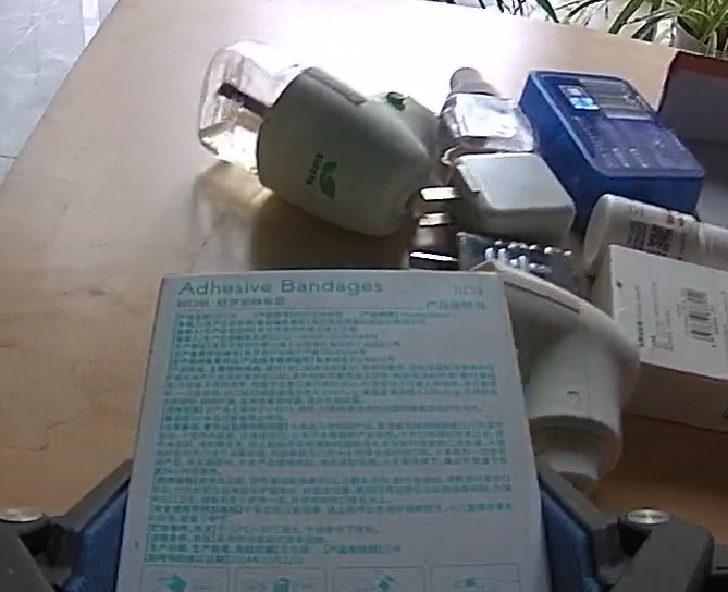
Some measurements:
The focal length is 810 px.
Give a pixel on the teal adhesive bandage box, and its distance along the optical axis in centimeters. Answer "null" if you can't see it.
[329, 440], 12.4 centimetres
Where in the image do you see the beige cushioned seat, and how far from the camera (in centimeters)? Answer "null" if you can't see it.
null
